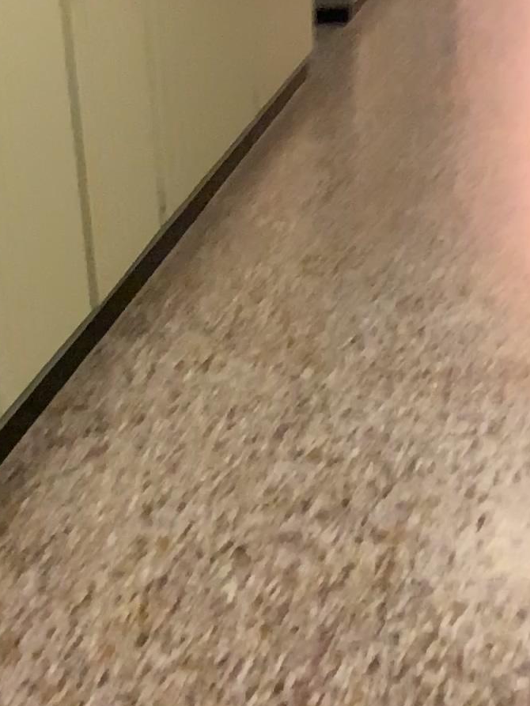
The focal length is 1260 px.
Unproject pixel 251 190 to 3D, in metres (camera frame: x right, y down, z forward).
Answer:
(-0.05, -0.60, 4.66)

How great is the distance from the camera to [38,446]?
9.45 ft

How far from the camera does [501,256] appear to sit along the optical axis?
156 inches

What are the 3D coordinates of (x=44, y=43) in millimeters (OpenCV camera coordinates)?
(-507, -713, 2838)

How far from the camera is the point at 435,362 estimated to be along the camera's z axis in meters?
3.28

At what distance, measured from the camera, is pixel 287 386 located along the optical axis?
3.16m

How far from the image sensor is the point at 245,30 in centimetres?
471

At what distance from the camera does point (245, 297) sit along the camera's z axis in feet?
12.2

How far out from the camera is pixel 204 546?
253cm

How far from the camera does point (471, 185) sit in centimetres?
458

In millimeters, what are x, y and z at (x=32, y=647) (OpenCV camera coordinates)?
(-412, 519, 2257)

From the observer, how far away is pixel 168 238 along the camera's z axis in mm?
4121
